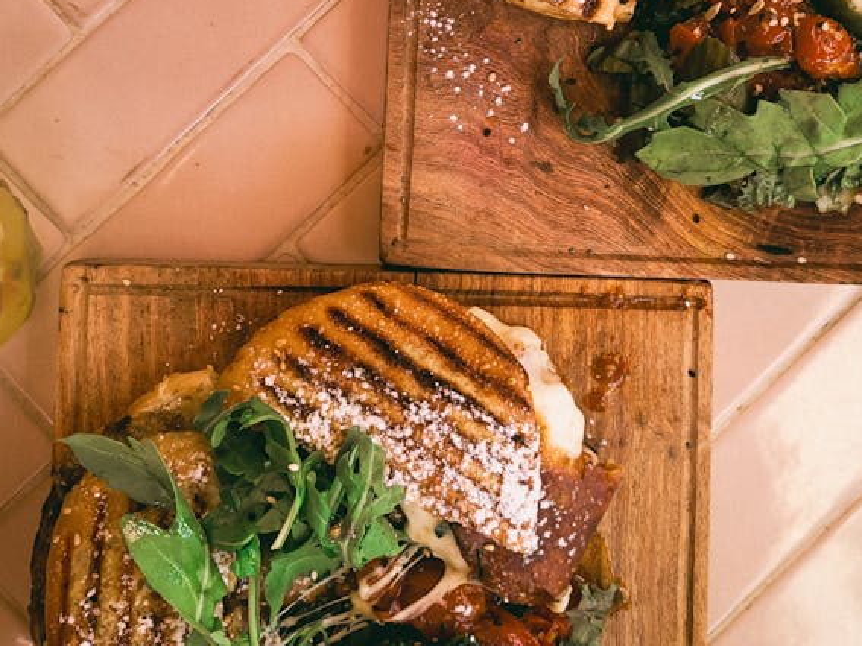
Input: Estimate the distance between the camera and the grilled panini sandwich located at (327, 389). Answer in cm. Tell me briefly.
Output: 57.1 centimetres from the camera.
Input: Checking: how far is the roasted cherry tomato located at (520, 633) from my camera right now in cm? Answer in a sentence.
Output: That's 57.9 centimetres.
